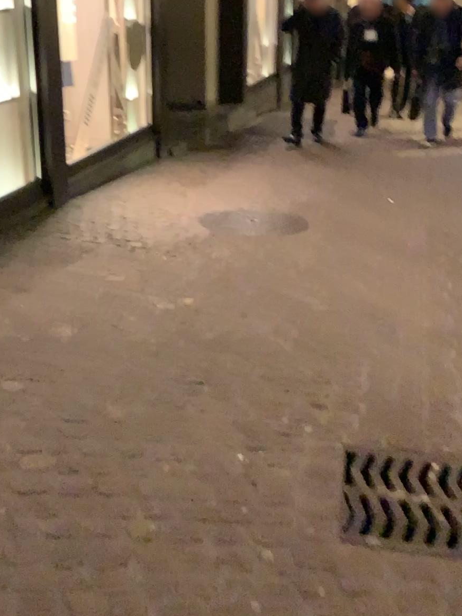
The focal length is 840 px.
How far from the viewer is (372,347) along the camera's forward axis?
3490 millimetres

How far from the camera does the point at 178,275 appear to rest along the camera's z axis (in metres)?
4.25

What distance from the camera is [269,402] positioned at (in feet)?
9.80

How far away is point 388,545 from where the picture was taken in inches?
89.9

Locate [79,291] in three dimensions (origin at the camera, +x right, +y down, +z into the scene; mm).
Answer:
(-720, -75, 3972)

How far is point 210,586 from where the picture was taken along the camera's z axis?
6.78 ft

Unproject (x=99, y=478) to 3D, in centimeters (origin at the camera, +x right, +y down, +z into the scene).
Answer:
(-38, 49, 248)

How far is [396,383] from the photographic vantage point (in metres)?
3.18

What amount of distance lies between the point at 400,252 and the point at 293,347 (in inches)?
63.2

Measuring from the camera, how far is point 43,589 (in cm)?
201

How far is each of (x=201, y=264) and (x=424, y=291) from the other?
1.14 meters

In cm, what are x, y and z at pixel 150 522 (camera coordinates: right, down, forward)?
(-21, 57, 229)

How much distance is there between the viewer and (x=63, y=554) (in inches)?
84.3

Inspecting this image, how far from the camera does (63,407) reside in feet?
9.47
